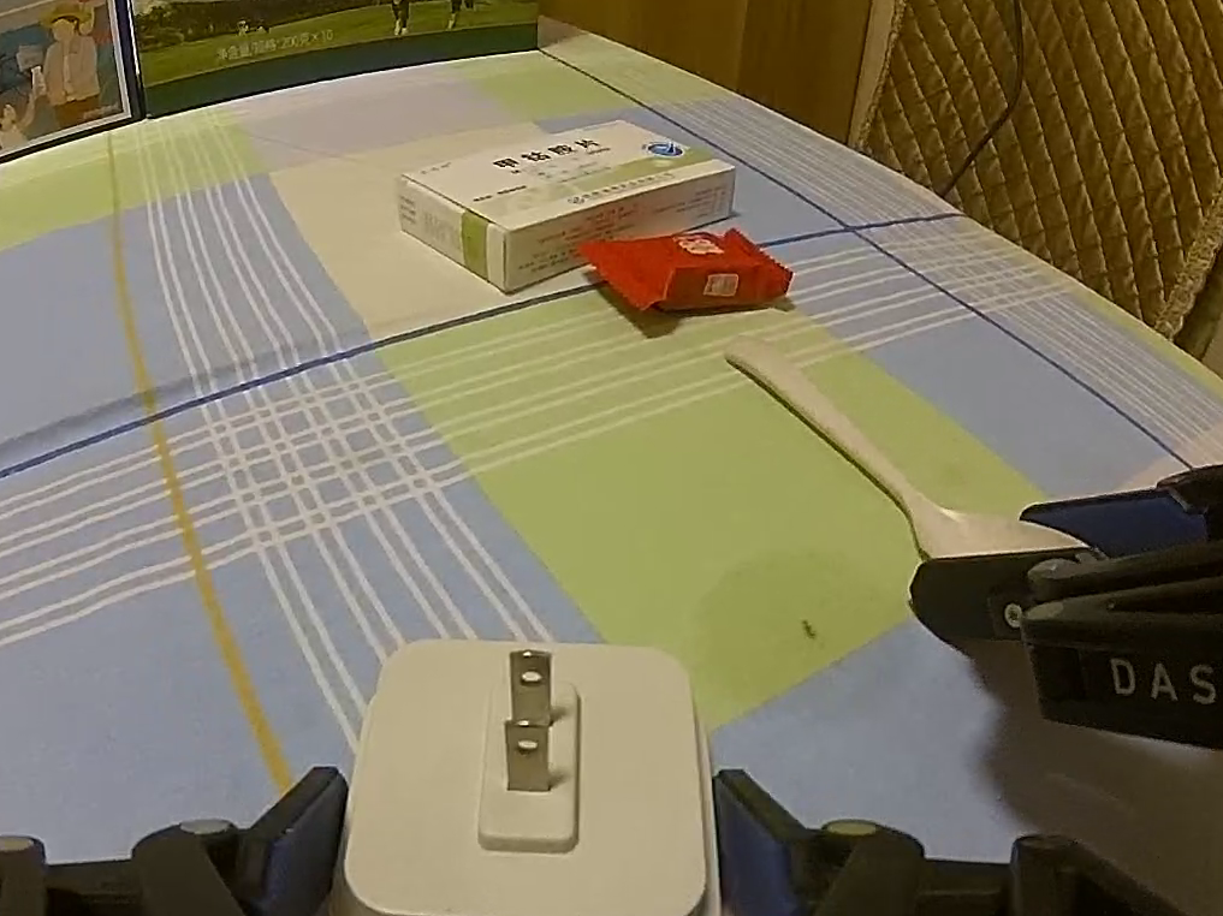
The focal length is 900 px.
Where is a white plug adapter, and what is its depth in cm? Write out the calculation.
Pixel: (528, 812)
Edge pixels: (346, 821), (712, 832)
Apparent size = √((712 - 346)² + (832 - 821)²) = 366 px
Actual size ≈ 5.6 cm
Distance from the camera = focal length · actual size / apparent size = 900 · 5.6 / 366 = 13.8 cm
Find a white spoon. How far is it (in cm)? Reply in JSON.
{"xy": [943, 530], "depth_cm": 22.4}
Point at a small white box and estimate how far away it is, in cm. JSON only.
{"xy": [515, 215], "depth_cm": 30.1}
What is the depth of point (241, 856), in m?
0.106
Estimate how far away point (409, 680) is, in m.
0.151
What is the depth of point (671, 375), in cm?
27.8
